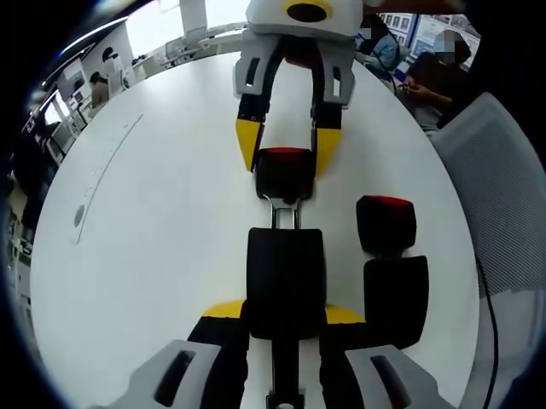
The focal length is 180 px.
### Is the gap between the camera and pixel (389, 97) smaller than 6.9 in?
no

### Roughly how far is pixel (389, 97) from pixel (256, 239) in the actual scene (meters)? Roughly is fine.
Straight line: 0.41 m.

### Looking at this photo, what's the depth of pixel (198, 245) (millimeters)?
The camera is 147 mm from pixel (198, 245).

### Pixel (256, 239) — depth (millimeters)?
I'd say 121 mm.

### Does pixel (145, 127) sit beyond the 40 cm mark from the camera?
no

